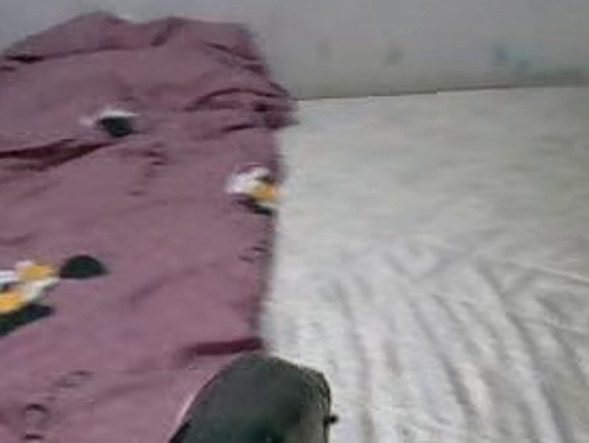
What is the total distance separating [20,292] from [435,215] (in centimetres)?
45.3

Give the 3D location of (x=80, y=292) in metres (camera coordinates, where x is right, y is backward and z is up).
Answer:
(-0.201, -0.877, -0.070)

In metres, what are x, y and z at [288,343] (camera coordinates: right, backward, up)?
(-0.005, -0.785, -0.110)

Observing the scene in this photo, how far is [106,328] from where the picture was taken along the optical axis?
0.805 meters

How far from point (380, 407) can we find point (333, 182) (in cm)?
50.9

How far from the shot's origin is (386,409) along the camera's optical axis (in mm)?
675

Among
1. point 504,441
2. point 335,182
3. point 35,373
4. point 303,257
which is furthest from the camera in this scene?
point 335,182

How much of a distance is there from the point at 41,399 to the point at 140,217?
346 millimetres

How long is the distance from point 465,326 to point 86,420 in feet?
1.091

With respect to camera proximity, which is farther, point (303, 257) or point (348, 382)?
point (303, 257)

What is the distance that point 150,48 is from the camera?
1433mm

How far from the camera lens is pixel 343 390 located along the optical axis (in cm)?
70.7

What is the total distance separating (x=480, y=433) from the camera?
632 mm

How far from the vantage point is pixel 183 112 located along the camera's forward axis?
1298mm

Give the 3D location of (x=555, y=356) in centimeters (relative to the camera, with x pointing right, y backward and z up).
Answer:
(22.3, -72.0, -11.5)

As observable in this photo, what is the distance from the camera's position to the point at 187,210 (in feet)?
3.382

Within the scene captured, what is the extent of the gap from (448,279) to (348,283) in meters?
0.101

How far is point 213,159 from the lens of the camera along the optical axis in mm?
1167

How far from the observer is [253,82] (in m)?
1.376

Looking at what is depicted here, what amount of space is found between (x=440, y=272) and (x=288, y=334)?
7.16 inches

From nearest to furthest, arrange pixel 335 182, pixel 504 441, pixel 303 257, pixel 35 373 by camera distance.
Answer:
pixel 504 441
pixel 35 373
pixel 303 257
pixel 335 182

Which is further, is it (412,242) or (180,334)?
(412,242)
